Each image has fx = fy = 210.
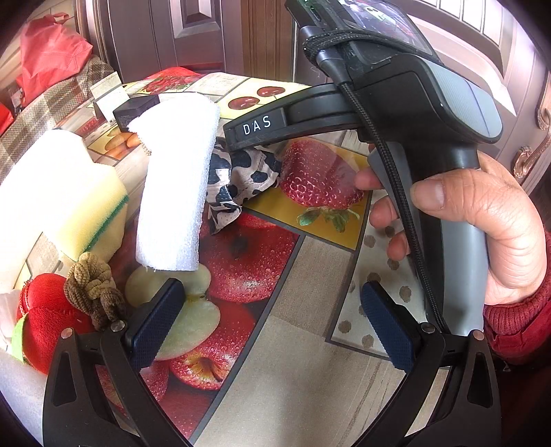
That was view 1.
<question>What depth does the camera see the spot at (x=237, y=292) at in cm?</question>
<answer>11.2</answer>
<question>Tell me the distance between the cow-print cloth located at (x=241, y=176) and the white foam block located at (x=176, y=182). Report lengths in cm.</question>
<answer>4.6</answer>
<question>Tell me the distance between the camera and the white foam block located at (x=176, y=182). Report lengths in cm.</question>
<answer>9.1</answer>
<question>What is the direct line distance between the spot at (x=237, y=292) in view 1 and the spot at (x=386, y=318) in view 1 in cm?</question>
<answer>7.8</answer>
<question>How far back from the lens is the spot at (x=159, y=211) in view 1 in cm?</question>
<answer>9.0</answer>
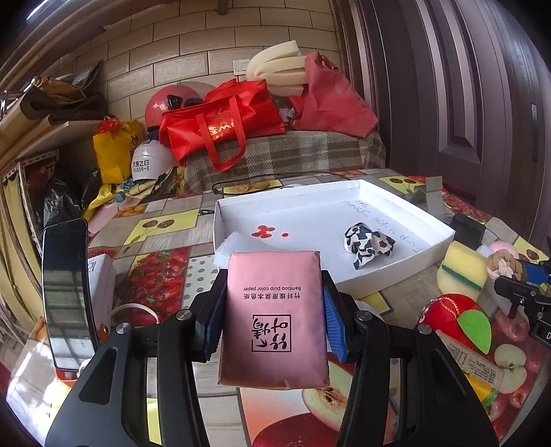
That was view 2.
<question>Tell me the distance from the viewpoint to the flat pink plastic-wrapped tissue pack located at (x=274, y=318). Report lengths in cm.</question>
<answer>8.8</answer>
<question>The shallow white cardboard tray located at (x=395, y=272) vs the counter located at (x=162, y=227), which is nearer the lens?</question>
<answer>shallow white cardboard tray</answer>
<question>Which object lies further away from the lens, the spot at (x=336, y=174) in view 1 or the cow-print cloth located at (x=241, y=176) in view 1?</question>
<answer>spot at (x=336, y=174) in view 1</answer>
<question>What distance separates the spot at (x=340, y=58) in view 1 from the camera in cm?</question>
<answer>7.1</answer>
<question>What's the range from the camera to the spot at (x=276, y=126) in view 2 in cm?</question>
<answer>66.6</answer>
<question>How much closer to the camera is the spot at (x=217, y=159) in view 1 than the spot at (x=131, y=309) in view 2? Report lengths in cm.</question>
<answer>8.4</answer>
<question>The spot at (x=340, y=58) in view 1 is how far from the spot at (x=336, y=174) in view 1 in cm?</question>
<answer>10.2</answer>
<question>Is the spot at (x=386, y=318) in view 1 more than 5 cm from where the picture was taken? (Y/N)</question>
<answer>Y</answer>
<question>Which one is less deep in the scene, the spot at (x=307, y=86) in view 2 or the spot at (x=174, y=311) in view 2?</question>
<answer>spot at (x=174, y=311) in view 2</answer>
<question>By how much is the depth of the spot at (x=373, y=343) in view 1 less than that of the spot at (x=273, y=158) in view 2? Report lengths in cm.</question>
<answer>57.8</answer>
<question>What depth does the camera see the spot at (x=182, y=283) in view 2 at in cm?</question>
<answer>24.1</answer>
